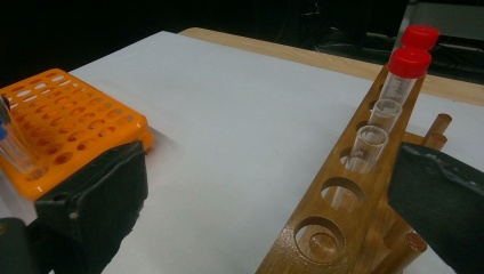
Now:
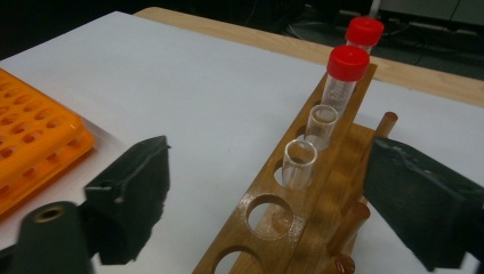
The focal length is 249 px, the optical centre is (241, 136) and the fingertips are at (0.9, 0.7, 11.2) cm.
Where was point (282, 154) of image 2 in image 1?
[350, 141]
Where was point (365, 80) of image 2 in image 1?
[419, 83]
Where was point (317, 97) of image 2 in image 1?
[373, 98]
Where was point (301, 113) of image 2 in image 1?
[358, 112]
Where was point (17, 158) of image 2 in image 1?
[92, 150]
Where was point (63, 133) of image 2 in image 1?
[130, 130]
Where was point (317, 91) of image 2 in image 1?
[372, 93]
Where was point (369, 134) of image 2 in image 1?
[416, 139]
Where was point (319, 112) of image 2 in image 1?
[381, 106]
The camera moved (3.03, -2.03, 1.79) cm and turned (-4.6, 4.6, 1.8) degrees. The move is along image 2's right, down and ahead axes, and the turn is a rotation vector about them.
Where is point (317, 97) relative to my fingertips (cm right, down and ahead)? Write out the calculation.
In image 1: (373, 98)
Lens distortion: small
With the camera's turn undone = (373, 98) rotated by (4.6, -4.6, -1.8) degrees = (349, 75)
Shift in x = 349 - 317 = 32 px
Pixels from centre = 349 - 241 = 108 px
Depth = (focal length * move right - pixels from centre * move ahead) / shift = (249 * 3.03 - 108 * 1.79) / 32 = (754.47 - 193.32) / 32 = 561.15 / 32 = 17.5 cm
Right of the camera = (x - centre x) * depth / focal length = (317 - 241) * 17.5 / 249 = 5.3 cm
Down from the camera = (y - centre y) * depth / focal length = (97 - 136) * 17.5 / 249 = -2.7 cm
Offset = (right, down, depth) - fingertips = (5.3, -2.7, 17.5) - (0.9, 0.7, 11.2) = (4.4, -3.4, 6.3) cm
Between the fingers? no
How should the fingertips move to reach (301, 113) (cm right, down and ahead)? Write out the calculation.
In image 1: (358, 112)
Lens distortion: small
With the camera's turn undone = (358, 112) rotated by (4.6, -4.6, -1.8) degrees = (335, 89)
Shift in x = 335 - 301 = 34 px
Pixels from centre = 335 - 241 = 94 px
Depth = (focal length * move right - pixels from centre * move ahead) / shift = (249 * 3.03 - 94 * 1.79) / 34 = (754.47 - 168.26) / 34 = 586.21 / 34 = 17.2 cm
Right of the camera = (x - centre x) * depth / focal length = (301 - 241) * 17.2 / 249 = 4.1 cm
Down from the camera = (y - centre y) * depth / focal length = (113 - 136) * 17.2 / 249 = -1.6 cm
Offset = (right, down, depth) - fingertips = (4.1, -1.6, 17.2) - (0.9, 0.7, 11.2) = (3.2, -2.3, 6.0) cm
Between the fingers? no
